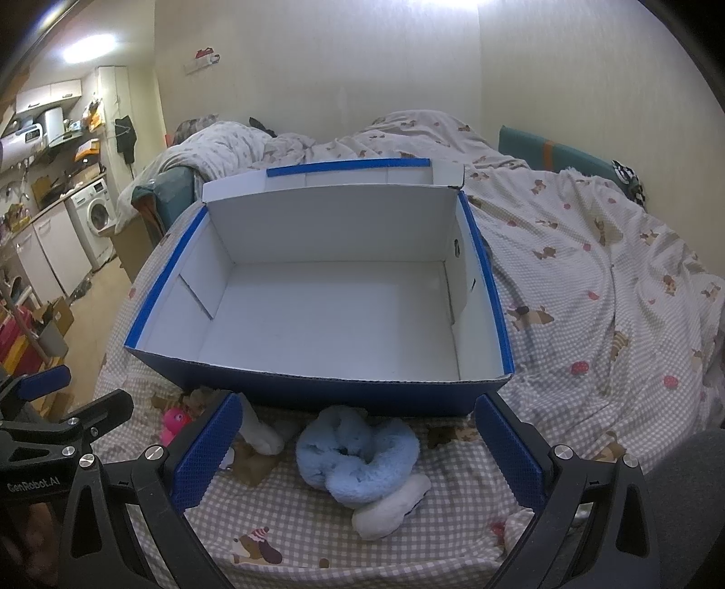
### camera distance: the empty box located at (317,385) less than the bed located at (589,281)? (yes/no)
yes

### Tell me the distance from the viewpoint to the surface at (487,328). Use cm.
21.1 cm

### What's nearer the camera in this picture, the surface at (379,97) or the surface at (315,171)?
the surface at (315,171)

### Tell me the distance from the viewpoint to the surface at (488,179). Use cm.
72.7 cm

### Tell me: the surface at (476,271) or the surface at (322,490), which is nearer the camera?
the surface at (322,490)

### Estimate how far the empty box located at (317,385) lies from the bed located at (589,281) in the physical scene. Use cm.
48.5 cm

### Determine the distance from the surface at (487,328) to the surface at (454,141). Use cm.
126.2 cm

